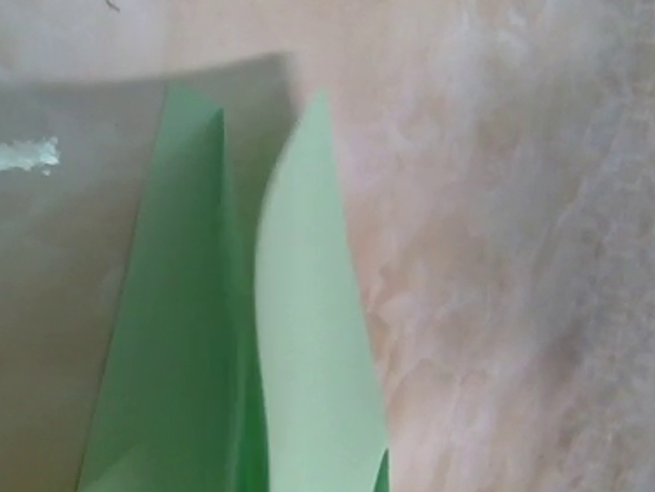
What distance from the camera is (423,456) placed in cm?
19.0

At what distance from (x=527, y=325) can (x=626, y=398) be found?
0.19 metres

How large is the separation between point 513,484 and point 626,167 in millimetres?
152

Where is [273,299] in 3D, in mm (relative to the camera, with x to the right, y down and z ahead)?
(-10, 10, 127)

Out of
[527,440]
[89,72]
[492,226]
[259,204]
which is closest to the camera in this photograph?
[89,72]

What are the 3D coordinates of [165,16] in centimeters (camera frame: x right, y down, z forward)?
(-2.3, -3.3, 9.8)

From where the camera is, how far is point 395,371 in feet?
0.56

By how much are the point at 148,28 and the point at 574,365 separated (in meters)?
0.26

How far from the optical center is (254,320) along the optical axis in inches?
4.83

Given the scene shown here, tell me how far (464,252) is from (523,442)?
0.10m

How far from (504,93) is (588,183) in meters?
0.10

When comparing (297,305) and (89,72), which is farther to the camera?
(297,305)

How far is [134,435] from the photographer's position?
10.3 cm

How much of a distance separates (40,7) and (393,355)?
0.12 m

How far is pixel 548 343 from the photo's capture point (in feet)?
0.88

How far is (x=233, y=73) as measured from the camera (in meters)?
0.11

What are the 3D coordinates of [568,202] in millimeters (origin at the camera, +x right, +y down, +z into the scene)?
(88, -16, 262)

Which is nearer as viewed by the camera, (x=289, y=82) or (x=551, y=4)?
(x=289, y=82)

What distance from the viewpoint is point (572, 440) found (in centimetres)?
31.7

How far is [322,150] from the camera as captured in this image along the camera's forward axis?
0.437 feet

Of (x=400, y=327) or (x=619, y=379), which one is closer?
(x=400, y=327)

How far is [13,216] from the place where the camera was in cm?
8.2

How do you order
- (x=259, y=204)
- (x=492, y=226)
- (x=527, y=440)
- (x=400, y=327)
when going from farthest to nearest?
(x=527, y=440) > (x=492, y=226) > (x=400, y=327) > (x=259, y=204)
